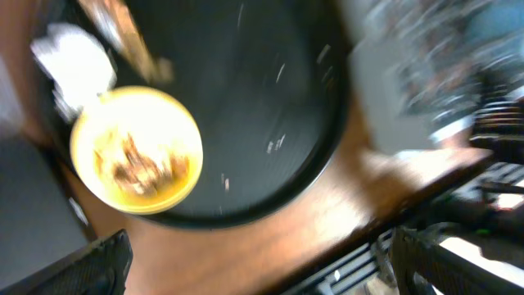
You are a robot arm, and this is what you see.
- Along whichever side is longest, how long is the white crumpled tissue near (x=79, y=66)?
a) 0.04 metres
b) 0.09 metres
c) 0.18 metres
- b
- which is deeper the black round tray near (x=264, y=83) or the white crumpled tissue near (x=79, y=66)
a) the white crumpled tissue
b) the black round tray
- b
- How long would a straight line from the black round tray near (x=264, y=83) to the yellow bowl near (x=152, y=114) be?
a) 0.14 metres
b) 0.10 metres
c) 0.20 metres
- a
